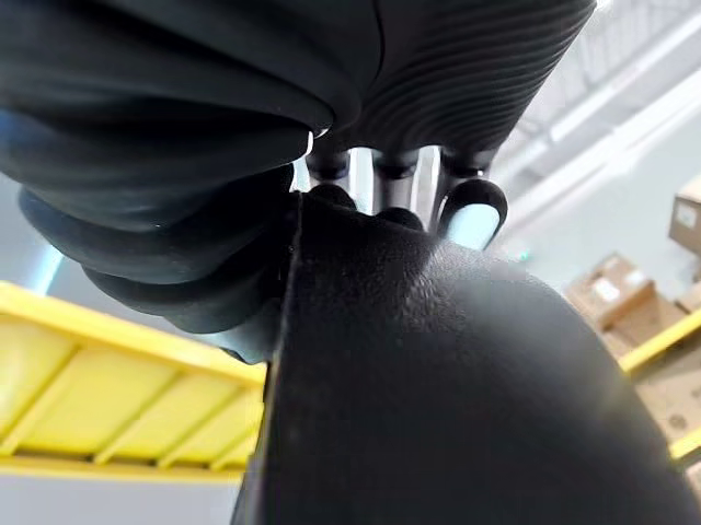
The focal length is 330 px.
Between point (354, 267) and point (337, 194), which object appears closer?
point (354, 267)

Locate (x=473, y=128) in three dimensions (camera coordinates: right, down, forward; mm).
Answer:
(39, -44, 97)

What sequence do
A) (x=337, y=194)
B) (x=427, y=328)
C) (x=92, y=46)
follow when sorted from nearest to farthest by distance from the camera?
(x=92, y=46)
(x=427, y=328)
(x=337, y=194)

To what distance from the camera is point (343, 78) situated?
0.207 ft

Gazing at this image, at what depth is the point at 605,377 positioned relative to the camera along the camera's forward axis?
2.80 inches

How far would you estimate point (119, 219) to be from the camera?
0.06 meters

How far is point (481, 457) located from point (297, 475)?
30 millimetres

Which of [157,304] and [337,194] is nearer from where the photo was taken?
[157,304]

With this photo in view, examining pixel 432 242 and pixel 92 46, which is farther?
pixel 432 242

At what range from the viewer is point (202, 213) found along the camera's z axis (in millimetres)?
64

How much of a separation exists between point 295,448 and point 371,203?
133 millimetres

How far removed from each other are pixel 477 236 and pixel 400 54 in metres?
0.07

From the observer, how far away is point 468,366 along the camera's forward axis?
0.06 m

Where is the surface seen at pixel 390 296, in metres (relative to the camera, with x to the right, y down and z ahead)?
(0.010, 0.004, 0.071)

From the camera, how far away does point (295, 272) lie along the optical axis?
66mm

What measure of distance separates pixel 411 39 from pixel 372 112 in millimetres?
18

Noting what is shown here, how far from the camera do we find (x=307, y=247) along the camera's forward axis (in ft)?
0.24

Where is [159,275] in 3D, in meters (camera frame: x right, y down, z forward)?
(-0.038, -0.001, 0.070)

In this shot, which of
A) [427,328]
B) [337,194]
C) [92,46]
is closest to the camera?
[92,46]

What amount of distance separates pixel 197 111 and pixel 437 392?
0.07m

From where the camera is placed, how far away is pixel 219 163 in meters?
0.06

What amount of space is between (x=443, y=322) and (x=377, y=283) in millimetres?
16

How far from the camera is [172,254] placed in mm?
66
